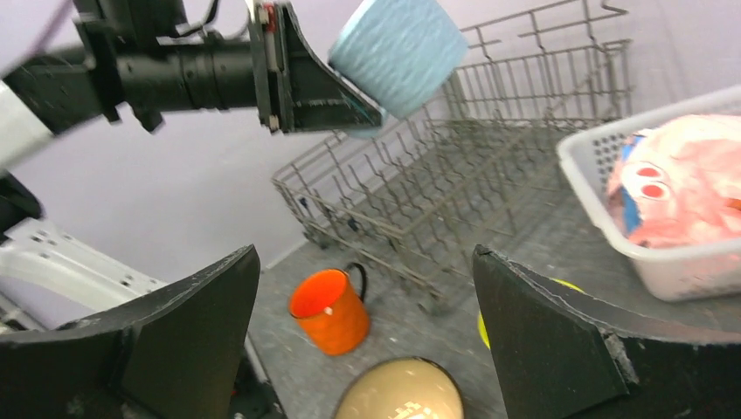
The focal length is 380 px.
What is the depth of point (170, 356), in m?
0.083
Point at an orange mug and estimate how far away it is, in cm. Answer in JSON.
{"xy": [341, 332], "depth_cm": 48.9}
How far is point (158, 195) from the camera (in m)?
0.727
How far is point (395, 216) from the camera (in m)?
0.749
